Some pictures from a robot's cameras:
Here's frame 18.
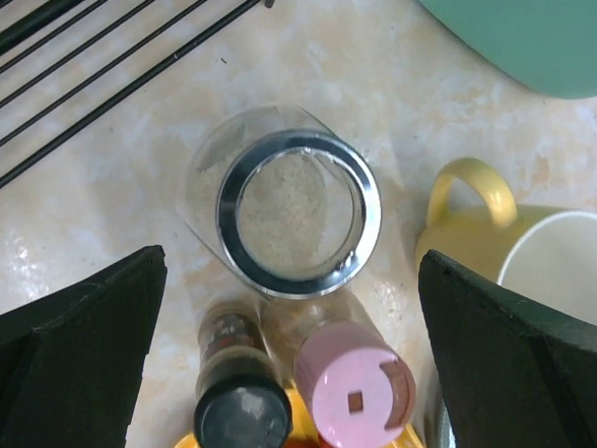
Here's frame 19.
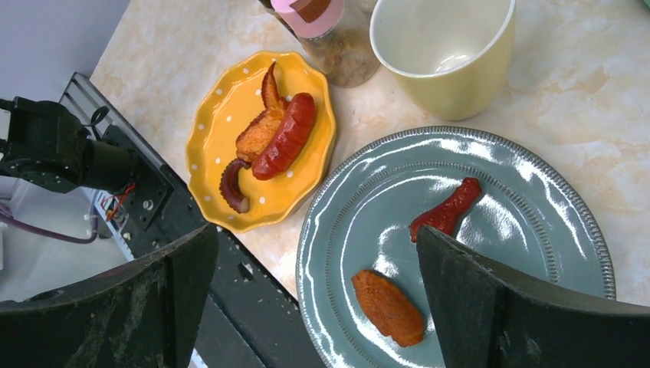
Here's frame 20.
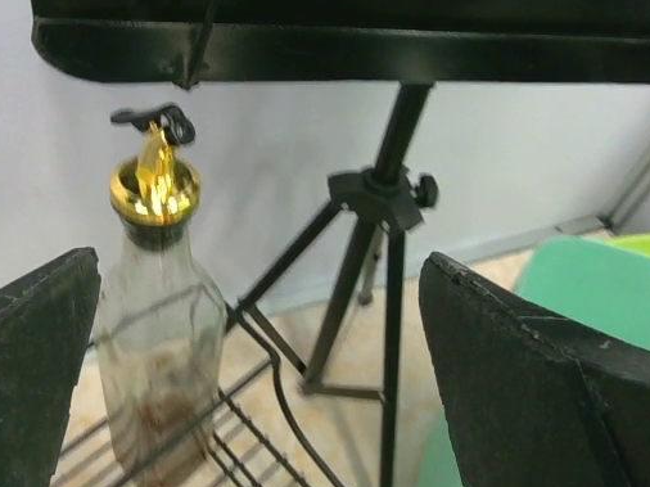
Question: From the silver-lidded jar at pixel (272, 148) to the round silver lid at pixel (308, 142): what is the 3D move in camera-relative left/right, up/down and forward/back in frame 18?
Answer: 1.4 cm to the right, then 0.3 cm up, then 0.3 cm forward

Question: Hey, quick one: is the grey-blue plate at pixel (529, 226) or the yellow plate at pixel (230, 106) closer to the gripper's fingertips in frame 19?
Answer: the grey-blue plate

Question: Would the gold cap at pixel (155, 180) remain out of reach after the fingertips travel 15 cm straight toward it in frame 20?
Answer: nope

